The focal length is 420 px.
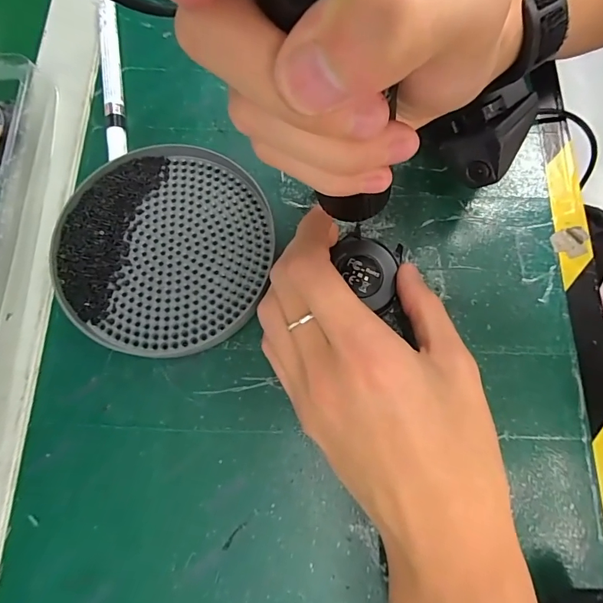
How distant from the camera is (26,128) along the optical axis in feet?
0.808

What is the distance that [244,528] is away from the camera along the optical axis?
20.9cm

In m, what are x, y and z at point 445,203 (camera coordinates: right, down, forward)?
(0.085, -0.059, 0.240)

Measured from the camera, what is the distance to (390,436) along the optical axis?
0.526ft

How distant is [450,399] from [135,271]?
16.8 centimetres

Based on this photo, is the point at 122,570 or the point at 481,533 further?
the point at 122,570

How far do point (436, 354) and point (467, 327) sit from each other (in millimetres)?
54

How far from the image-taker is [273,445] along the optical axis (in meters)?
0.217

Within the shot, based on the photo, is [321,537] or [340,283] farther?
[321,537]

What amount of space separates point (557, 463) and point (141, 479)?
0.204 m

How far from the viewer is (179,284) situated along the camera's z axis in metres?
0.227

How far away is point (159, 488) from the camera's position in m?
0.215

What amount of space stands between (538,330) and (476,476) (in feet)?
0.334

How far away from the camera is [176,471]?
0.710 ft

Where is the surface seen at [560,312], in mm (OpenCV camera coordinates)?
(143, 5, 228)

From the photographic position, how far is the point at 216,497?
214 millimetres

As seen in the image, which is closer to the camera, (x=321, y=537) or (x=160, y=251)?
(x=321, y=537)

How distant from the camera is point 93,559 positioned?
0.208 meters

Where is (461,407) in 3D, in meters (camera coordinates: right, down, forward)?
(0.064, 0.041, 0.170)

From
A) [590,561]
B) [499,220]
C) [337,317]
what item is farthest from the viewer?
[499,220]

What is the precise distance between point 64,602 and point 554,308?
27.8 centimetres

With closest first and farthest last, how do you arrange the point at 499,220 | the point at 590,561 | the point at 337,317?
the point at 337,317, the point at 590,561, the point at 499,220

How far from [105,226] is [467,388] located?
7.77 inches
